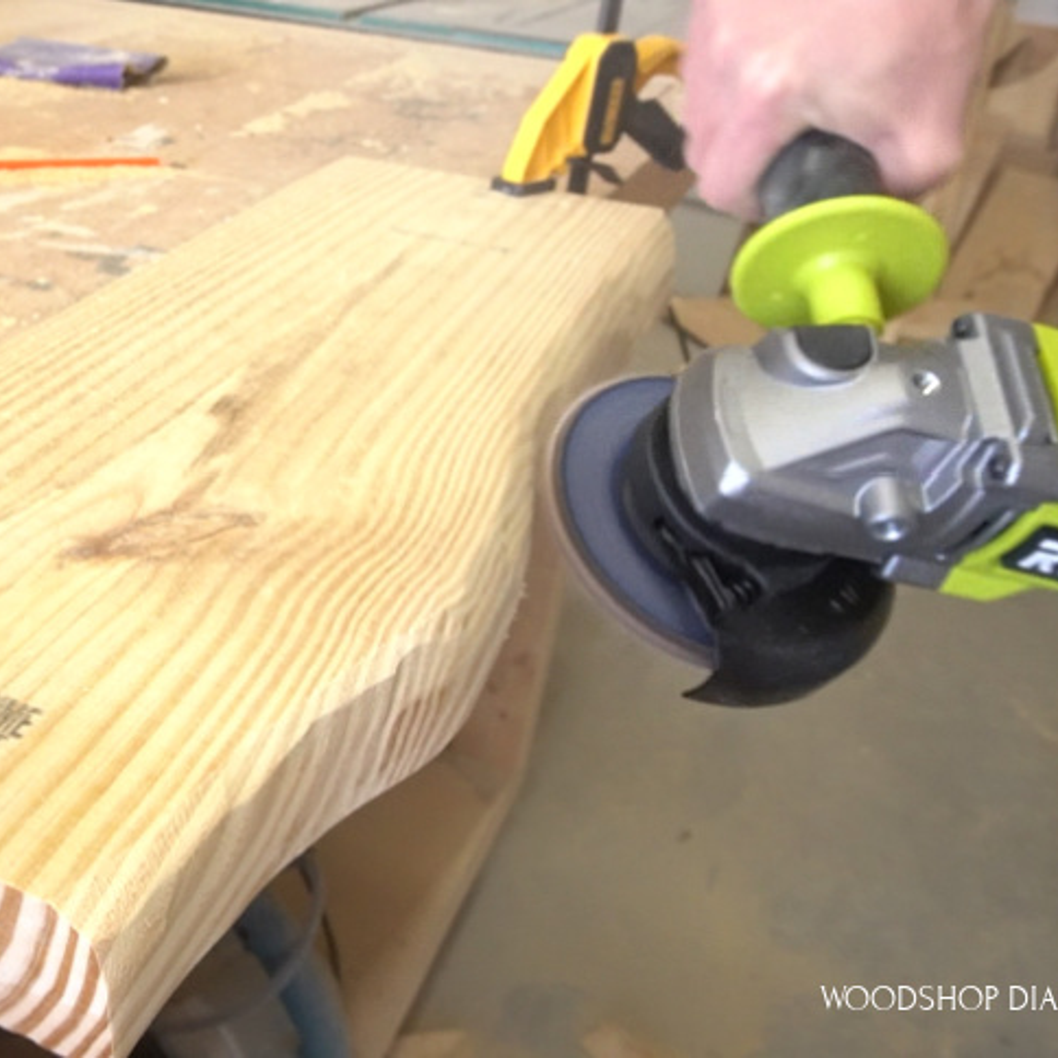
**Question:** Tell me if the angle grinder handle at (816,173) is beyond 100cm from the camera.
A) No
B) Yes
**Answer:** A) No

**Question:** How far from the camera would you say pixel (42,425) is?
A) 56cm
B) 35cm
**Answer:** A) 56cm

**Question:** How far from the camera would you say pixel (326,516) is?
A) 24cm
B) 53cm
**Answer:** B) 53cm

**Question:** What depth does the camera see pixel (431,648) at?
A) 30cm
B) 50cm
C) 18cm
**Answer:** B) 50cm

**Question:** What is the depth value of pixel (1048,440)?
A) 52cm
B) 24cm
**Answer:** A) 52cm

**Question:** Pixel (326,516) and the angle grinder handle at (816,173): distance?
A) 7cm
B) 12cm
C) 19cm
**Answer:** C) 19cm

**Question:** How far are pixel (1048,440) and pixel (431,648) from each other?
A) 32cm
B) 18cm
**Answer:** B) 18cm

